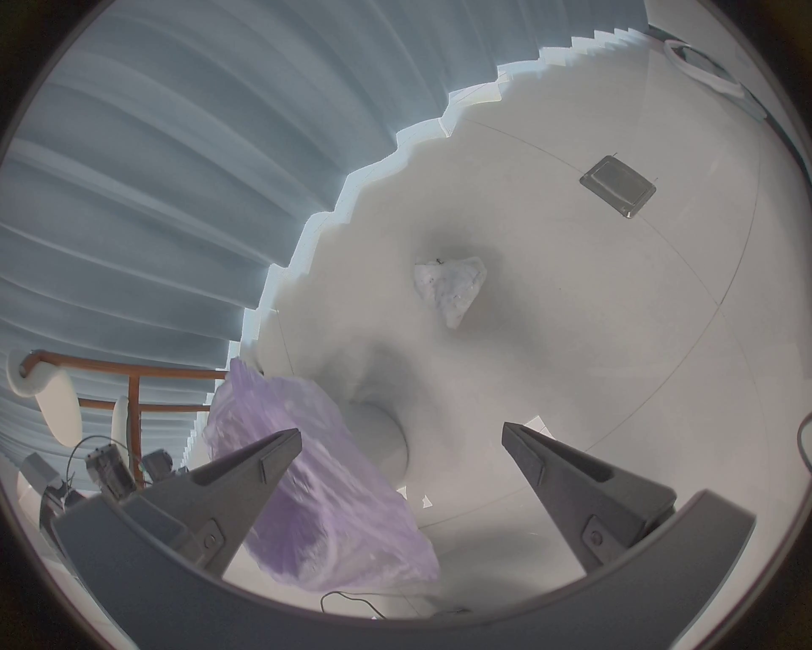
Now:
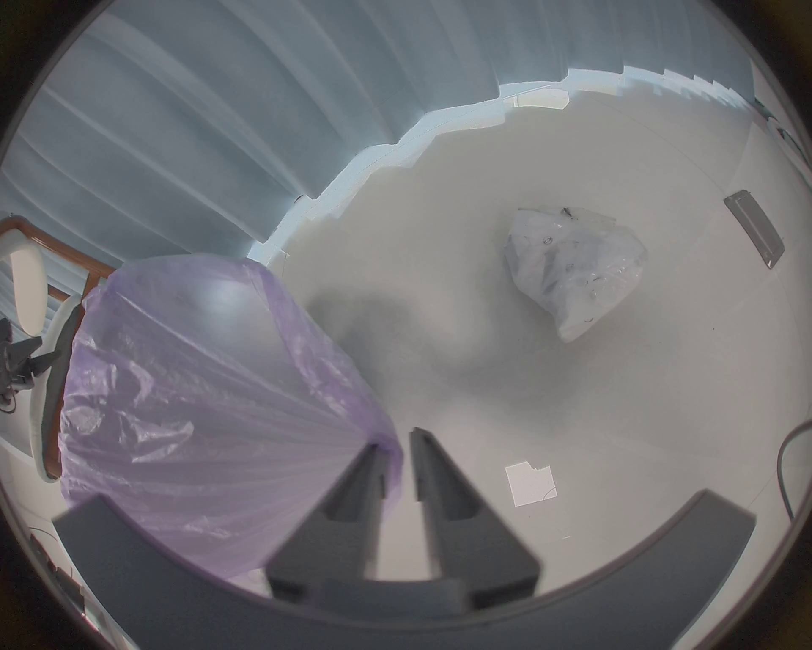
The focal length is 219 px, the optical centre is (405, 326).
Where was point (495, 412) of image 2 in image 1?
[434, 373]
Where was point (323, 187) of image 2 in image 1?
[290, 256]
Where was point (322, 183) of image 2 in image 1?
[288, 253]
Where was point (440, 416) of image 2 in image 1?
[408, 385]
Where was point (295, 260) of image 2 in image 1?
[287, 316]
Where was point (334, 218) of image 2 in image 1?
[306, 278]
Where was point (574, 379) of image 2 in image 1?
[467, 345]
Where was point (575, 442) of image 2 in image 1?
[478, 377]
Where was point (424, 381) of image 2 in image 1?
[395, 370]
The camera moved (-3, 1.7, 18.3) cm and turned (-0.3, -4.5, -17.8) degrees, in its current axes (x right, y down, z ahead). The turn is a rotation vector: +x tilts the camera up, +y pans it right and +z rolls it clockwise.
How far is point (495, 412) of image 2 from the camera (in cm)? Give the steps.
In image 1: (434, 373)
Lens distortion: too large to triangulate
Estimated depth: about 18.0 cm
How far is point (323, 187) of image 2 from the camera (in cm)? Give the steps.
In image 1: (290, 256)
Lens distortion: too large to triangulate
Estimated depth: about 43.6 cm
